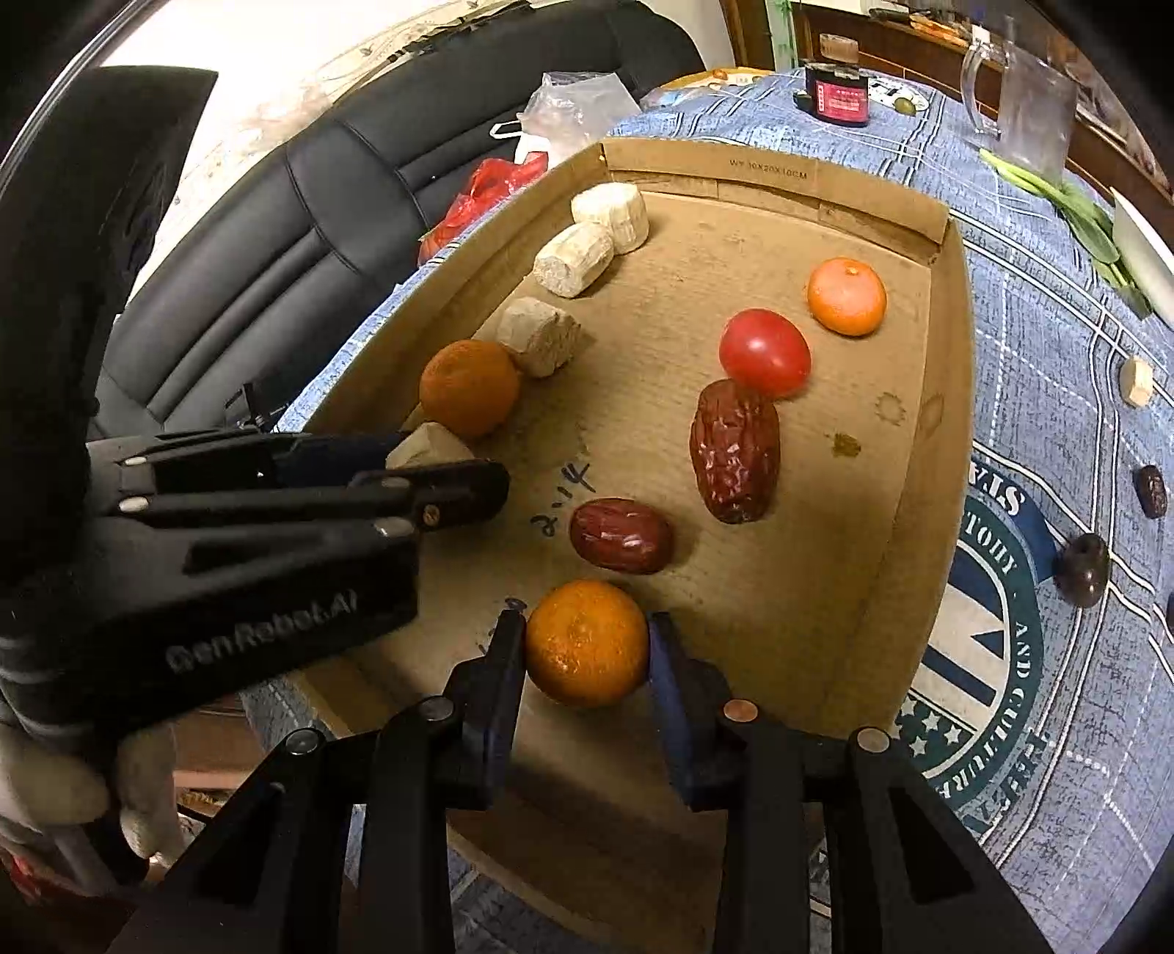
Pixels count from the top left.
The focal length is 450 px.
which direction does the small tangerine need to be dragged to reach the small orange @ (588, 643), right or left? Left
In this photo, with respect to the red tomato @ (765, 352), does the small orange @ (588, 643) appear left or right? Left
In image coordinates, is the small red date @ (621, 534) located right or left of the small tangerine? Left
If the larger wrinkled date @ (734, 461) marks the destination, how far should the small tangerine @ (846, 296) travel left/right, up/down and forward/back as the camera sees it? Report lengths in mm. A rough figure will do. Left: 57 millimetres, down: 66 millimetres and back: 15 millimetres
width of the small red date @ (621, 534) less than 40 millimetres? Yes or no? Yes
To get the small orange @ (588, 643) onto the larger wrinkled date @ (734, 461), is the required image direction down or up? Up
